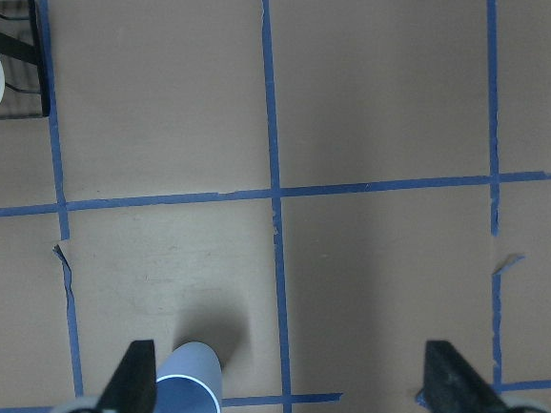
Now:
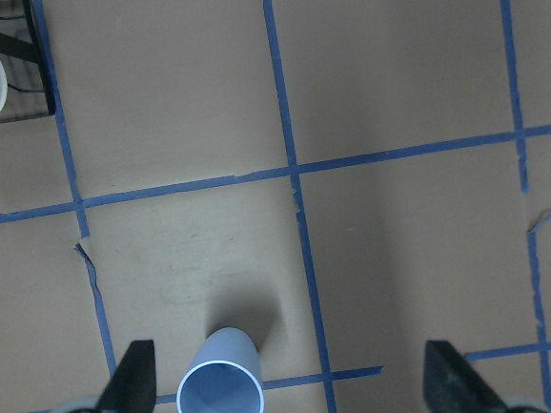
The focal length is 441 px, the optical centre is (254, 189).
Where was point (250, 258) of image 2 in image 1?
[225, 275]
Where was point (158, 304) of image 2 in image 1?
[130, 312]
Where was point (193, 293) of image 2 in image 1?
[166, 304]
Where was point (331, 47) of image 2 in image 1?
[322, 79]
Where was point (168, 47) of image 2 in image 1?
[165, 63]
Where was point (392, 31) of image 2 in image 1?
[381, 70]
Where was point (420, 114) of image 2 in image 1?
[402, 152]
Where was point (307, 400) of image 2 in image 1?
out of view
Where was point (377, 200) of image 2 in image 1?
[354, 230]
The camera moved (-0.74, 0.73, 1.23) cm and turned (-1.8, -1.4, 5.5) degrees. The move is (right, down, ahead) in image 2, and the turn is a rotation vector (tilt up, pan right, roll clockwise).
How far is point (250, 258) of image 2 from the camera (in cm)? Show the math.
Same point in image 1: (225, 275)
Lens distortion: small
Corrected for the turn = (225, 275) rotated by (1.8, 1.4, -5.5) degrees = (244, 262)
Parallax in x = 244 − 250 = -6 px, too small to triangulate
Depth ≈ 48.8 cm
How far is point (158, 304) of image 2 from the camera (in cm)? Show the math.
Same point in image 1: (130, 312)
Lens distortion: small
Corrected for the turn = (130, 312) rotated by (1.8, 1.4, -5.5) degrees = (154, 307)
Parallax in x = 154 − 158 = -4 px, too small to triangulate
Depth ≈ 49.8 cm
